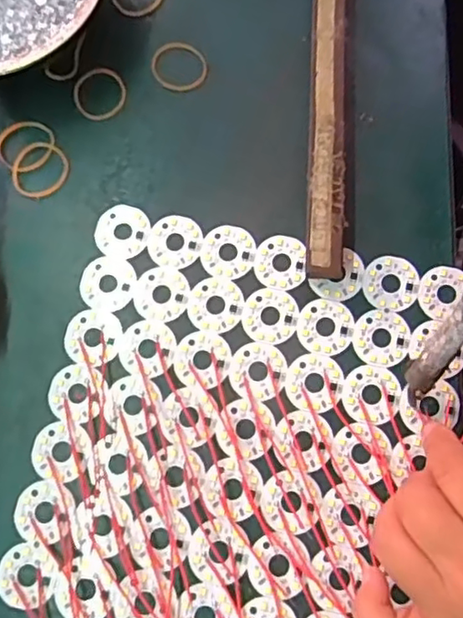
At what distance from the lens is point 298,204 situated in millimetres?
333

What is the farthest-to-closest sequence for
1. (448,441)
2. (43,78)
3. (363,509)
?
(43,78)
(363,509)
(448,441)

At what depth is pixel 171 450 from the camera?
317 mm

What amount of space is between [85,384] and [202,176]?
0.133 meters

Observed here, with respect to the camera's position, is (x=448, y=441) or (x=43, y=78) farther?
(x=43, y=78)

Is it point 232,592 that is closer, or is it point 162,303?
point 232,592

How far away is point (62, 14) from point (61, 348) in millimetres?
204

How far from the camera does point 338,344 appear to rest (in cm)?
31.5

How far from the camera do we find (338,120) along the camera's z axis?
12.76 inches

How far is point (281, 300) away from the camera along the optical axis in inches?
12.79

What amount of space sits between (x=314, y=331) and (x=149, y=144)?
0.484ft

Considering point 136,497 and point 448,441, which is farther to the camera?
point 136,497

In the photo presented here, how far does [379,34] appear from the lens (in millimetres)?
343

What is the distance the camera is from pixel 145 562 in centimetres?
30.8

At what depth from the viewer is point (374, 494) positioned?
0.297 metres

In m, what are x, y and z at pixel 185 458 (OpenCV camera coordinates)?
(-0.023, 0.078, 0.315)

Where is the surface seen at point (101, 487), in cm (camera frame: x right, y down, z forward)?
(-6.6, 9.2, 31.8)

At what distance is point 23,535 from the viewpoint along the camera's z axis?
1.046 ft

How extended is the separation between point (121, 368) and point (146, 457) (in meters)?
0.049

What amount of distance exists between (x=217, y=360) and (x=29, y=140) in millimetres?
172

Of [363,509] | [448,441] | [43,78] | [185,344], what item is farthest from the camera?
[43,78]

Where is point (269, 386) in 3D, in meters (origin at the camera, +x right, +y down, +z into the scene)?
(0.021, 0.041, 0.316)

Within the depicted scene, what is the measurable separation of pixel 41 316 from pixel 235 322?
108 millimetres
